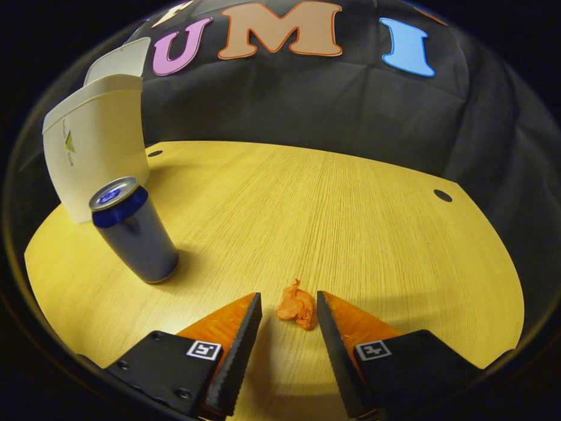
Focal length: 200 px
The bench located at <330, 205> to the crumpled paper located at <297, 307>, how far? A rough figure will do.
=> 17 cm
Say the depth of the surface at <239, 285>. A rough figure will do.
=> 16 cm
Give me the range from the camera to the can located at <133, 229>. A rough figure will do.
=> 12 cm
